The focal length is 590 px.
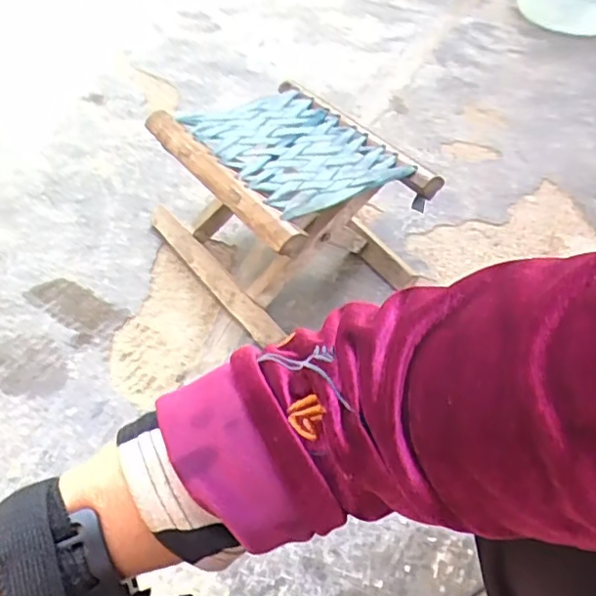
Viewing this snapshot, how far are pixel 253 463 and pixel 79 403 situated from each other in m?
0.445

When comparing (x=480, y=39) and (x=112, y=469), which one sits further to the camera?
(x=480, y=39)

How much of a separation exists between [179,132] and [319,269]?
0.259 m

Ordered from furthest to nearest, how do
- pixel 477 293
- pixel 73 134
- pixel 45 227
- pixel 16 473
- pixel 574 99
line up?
1. pixel 574 99
2. pixel 73 134
3. pixel 45 227
4. pixel 16 473
5. pixel 477 293

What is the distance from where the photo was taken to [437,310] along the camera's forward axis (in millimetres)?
222

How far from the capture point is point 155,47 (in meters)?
1.265

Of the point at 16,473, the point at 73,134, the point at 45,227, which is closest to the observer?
the point at 16,473

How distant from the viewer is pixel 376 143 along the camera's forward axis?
2.457ft

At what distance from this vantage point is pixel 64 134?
3.253 feet

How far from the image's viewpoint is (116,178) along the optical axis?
2.972ft

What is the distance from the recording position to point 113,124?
1.017 meters

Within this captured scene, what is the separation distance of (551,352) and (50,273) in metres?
0.691

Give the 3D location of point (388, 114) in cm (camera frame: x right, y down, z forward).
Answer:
(18.1, -36.7, 118.9)

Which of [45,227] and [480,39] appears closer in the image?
[45,227]

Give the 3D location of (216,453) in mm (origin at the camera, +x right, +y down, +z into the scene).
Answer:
(-31, 60, 229)

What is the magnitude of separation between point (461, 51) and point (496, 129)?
39.3 cm

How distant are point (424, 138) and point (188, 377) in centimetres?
71.3

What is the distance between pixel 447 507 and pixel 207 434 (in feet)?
0.307

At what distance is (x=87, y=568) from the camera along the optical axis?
0.219 metres

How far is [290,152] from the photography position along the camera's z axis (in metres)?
0.707

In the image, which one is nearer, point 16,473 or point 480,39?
point 16,473

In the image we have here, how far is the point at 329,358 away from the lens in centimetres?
23.4

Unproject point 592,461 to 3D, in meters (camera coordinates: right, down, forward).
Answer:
(0.082, 0.045, 0.165)
